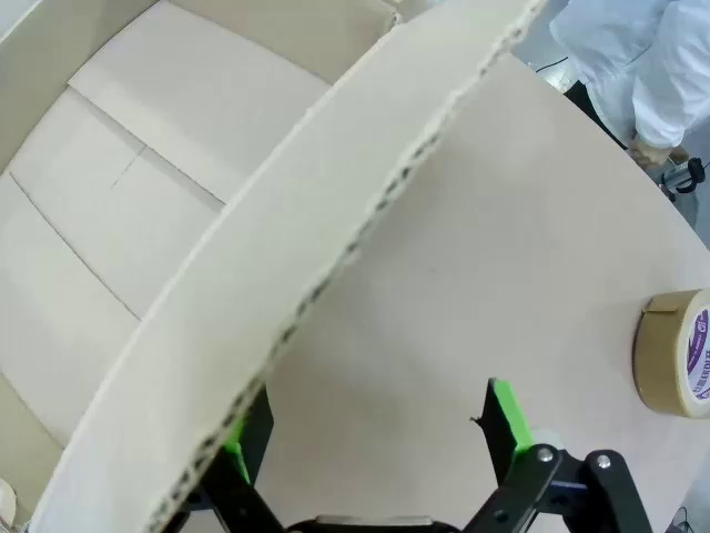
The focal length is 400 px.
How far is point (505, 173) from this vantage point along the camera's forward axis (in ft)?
0.863

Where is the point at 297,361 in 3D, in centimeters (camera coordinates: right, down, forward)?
(-2.9, 5.0, 23.8)

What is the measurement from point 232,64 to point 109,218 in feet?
0.488

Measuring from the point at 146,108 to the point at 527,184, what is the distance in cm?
29.2

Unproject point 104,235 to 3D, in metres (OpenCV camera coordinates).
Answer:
(-0.171, -0.030, 0.251)

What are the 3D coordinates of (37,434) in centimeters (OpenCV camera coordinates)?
(-22.7, 11.5, 21.8)

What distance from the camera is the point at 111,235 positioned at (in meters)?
0.251

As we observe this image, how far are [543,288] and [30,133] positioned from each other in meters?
0.439

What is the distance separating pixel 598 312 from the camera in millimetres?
246

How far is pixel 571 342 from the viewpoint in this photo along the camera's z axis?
9.53 inches

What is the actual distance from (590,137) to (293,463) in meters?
0.326

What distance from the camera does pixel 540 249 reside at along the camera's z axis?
25.4 centimetres

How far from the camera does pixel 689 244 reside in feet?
0.841

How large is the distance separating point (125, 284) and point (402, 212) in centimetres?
19.0

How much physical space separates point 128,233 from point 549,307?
292mm

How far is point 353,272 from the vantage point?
0.249 m

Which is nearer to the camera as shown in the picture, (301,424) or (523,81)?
(301,424)

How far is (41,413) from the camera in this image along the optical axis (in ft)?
0.743

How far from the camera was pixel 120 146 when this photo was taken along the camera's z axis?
0.868ft
